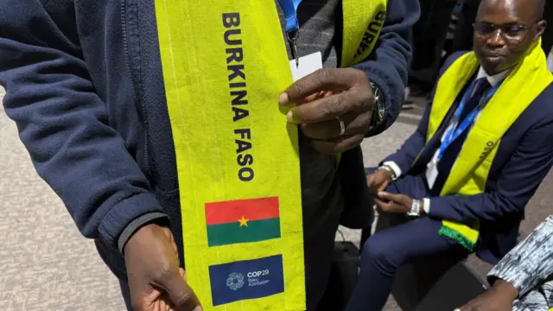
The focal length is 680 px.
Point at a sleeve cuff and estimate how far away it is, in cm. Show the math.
Pixel: (387, 94)
Endpoints: (376, 62), (392, 123)
Apparent size = sqrt((392 - 376)^2 + (123 - 62)^2) = 63 px
Actual size ≈ 10.3 cm
Depth = focal length * actual size / apparent size = 680 * 10.3 / 63 = 111.2 cm
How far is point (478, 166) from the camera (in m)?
1.899
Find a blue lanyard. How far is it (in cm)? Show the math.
Pixel: (467, 119)
Endpoints: (438, 158), (501, 81)
Apparent size = sqrt((501 - 438)^2 + (158 - 81)^2) = 99 px
Actual size ≈ 28.4 cm
Depth = focal length * actual size / apparent size = 680 * 28.4 / 99 = 195.1 cm
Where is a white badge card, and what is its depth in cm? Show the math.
Pixel: (432, 172)
Endpoints: (429, 188), (435, 155)
Apparent size = sqrt((435 - 429)^2 + (188 - 155)^2) = 34 px
Actual size ≈ 9.8 cm
Depth = focal length * actual size / apparent size = 680 * 9.8 / 34 = 196.0 cm
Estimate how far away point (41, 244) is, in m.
2.212
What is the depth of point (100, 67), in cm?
102.4
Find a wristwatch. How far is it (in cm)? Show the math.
Pixel: (377, 107)
Endpoints: (376, 126), (377, 85)
Apparent size = sqrt((377 - 376)^2 + (126 - 85)^2) = 41 px
Actual size ≈ 6.6 cm
Depth = focal length * actual size / apparent size = 680 * 6.6 / 41 = 109.5 cm
